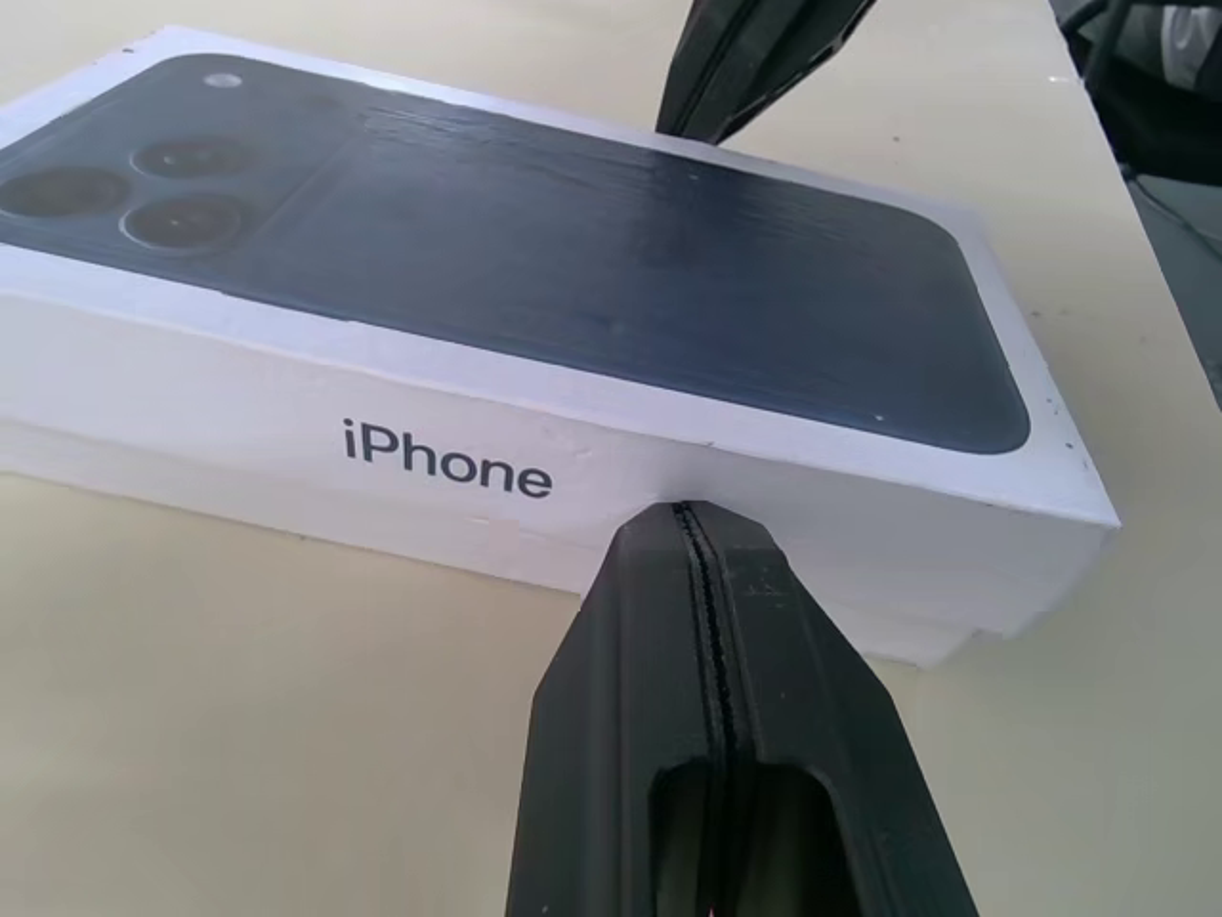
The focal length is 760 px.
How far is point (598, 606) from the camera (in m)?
0.076
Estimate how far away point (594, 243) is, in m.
0.121
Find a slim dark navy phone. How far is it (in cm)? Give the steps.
Pixel: (252, 180)
Edge pixels: (34, 132), (996, 343)
Apparent size = √((996 - 34)² + (343 - 132)²) = 985 px
True size ≈ 16.0 cm
Distance = focal length × true size / apparent size = 760 × 16.0 / 985 = 12.3 cm
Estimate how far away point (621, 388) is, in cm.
9.5
